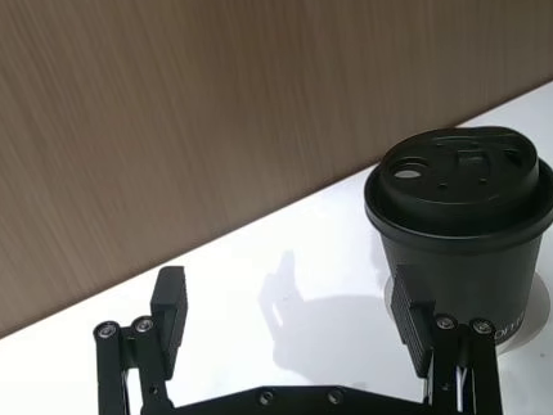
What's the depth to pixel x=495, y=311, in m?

Its depth is about 0.252 metres.

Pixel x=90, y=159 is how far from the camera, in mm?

The camera is 343 millimetres from pixel x=90, y=159.

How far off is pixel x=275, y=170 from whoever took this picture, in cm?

That's 41.8 centimetres.

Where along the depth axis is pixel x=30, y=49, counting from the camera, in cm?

Looks like 29.5 centimetres.

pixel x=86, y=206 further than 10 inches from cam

Yes

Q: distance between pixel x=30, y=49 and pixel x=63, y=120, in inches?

Straight line: 1.9 inches.

